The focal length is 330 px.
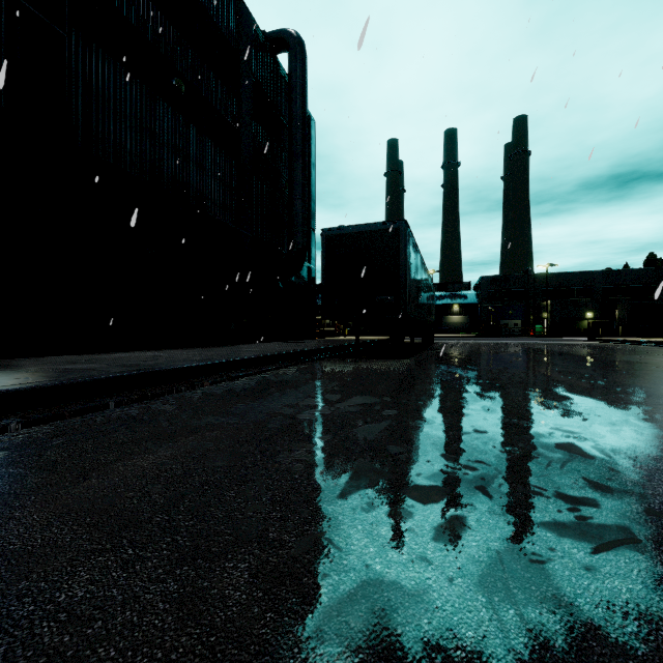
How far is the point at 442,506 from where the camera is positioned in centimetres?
155

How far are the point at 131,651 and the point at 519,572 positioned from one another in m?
1.18

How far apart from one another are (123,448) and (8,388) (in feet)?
5.49

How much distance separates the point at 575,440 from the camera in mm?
2471

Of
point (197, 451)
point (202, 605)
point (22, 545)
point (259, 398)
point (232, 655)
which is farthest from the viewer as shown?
point (259, 398)

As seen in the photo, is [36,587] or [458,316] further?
[458,316]

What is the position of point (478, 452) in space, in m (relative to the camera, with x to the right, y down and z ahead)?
(0.99, 0.81, 2.24)

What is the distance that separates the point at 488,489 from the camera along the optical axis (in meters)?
1.71

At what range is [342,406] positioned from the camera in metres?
3.60

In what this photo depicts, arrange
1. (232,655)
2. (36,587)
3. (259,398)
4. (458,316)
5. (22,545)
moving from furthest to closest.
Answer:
(458,316) → (259,398) → (22,545) → (36,587) → (232,655)

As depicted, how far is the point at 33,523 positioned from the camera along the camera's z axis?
1405 mm

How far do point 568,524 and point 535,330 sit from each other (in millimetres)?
57004

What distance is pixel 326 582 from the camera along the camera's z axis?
108 cm

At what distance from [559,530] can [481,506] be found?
1.00ft

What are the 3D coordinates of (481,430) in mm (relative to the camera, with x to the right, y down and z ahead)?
(1233, 815, 2730)

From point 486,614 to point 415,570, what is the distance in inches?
9.3

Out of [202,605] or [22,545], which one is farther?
[22,545]

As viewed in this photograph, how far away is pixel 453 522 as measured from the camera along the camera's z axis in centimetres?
141

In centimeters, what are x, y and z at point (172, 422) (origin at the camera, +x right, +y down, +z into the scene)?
(-143, 81, 298)

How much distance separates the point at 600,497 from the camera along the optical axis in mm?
1625

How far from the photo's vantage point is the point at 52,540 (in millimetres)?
1294

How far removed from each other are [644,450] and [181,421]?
3.59m

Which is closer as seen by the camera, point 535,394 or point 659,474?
point 659,474
